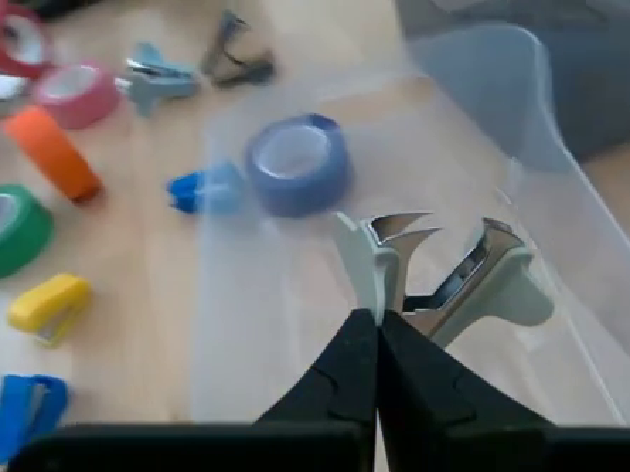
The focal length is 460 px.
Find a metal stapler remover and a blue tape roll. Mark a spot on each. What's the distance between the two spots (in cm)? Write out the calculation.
Metal stapler remover: pixel (489, 288), depth ~ 12.7 cm
Blue tape roll: pixel (298, 155), depth ~ 26.0 cm
Offset across the image ~ 9.2 cm
Depth offset = 26.0 - 12.7 = 13.3 cm
Total distance = sqrt(offset across the image**2 + depth offset**2) = sqrt(9.2**2 + 13.3**2) = 16.2 cm
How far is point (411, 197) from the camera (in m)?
0.253
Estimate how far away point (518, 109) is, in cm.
20.8
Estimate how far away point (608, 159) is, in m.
0.239
